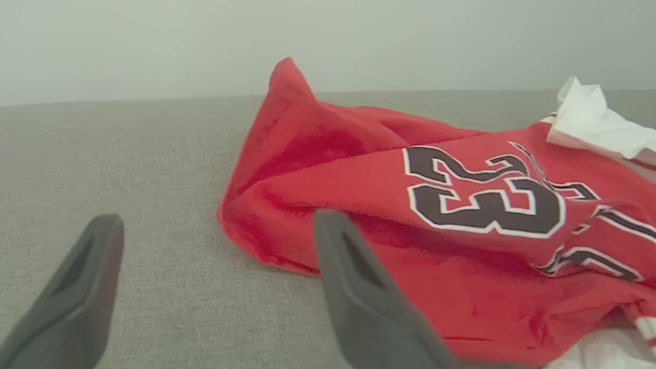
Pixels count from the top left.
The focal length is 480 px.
From the camera's point of view, is point column 210, row 305 more than 330 mm away?
no
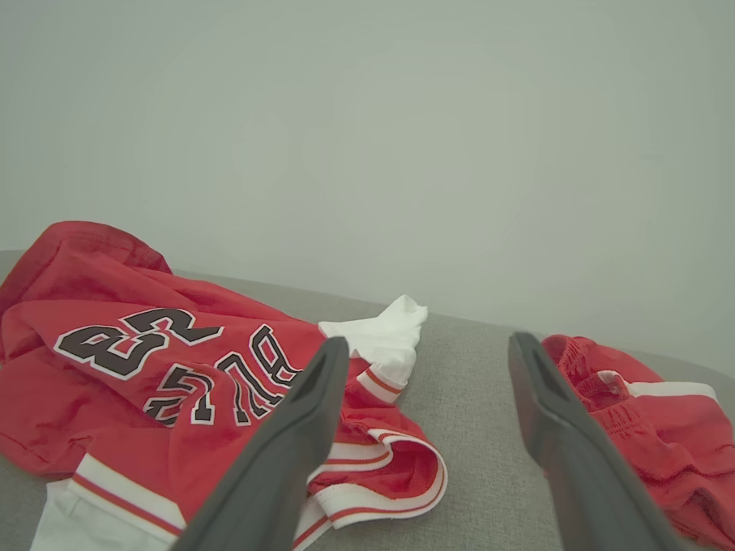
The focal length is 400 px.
From the camera's point of view, is point column 605, row 87 more than 1200 mm away?
no
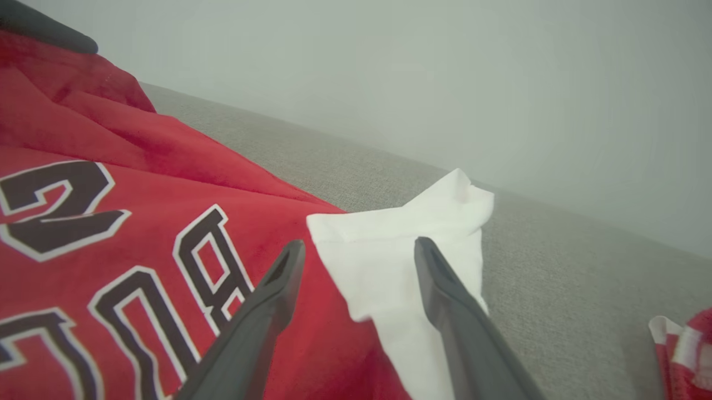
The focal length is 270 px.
From the camera's point of view, is point column 526, row 255 more than 400 mm away?
no
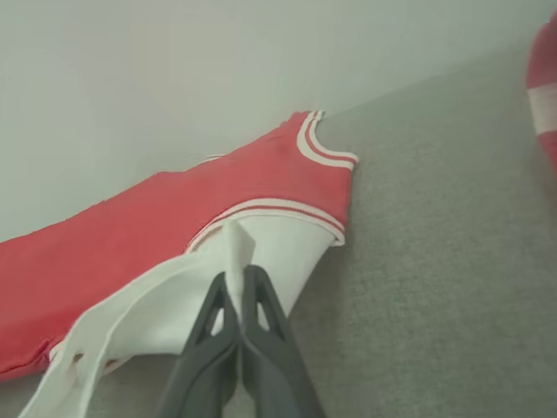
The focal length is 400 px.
From the camera's point of view, is point column 36, row 38 more than 200 mm away?
yes
